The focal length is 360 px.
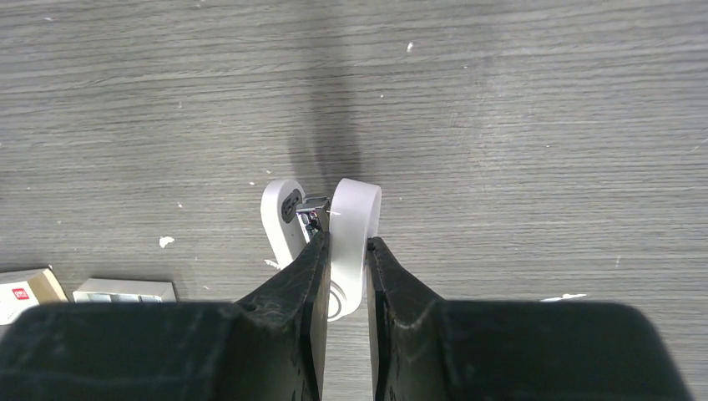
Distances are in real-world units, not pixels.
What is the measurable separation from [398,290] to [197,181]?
0.147 m

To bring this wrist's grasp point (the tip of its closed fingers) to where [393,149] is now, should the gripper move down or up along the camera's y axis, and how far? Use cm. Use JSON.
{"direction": "up", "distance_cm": 4.2}

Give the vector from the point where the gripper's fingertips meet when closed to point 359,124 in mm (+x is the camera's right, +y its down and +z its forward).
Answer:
(5, -54, 26)

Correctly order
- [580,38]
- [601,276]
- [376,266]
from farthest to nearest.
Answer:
1. [601,276]
2. [580,38]
3. [376,266]

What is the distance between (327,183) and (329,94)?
4.5cm

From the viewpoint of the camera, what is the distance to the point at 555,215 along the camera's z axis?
0.617ft

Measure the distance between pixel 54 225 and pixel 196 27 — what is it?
150 millimetres

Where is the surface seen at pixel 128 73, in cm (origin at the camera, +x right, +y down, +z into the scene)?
(-11.0, -6.1, 17.2)

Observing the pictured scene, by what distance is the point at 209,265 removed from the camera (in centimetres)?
21.6

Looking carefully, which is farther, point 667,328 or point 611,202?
point 667,328

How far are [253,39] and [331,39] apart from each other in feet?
0.117

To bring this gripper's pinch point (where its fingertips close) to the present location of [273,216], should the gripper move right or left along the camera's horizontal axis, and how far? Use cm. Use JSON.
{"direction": "left", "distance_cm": 3.0}

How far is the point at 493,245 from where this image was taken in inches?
7.78

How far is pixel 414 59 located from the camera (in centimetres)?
16.1

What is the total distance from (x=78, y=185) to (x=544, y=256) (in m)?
0.262

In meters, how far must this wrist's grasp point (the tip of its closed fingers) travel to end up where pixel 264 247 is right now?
0.077

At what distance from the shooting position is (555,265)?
7.89 inches

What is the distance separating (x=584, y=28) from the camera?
15.2cm

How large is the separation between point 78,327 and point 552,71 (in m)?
0.183

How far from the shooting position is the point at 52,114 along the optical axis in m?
0.183

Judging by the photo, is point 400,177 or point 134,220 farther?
point 134,220

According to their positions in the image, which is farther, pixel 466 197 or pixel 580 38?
pixel 466 197

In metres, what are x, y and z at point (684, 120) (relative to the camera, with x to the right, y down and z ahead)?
(0.151, -0.037, 0.165)

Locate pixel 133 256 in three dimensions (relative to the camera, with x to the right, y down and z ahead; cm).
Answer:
(-13.5, 3.3, 21.7)

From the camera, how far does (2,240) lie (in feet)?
0.716

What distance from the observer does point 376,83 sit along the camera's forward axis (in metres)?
0.167

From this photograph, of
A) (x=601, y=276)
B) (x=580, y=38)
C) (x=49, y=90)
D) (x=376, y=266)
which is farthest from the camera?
(x=601, y=276)
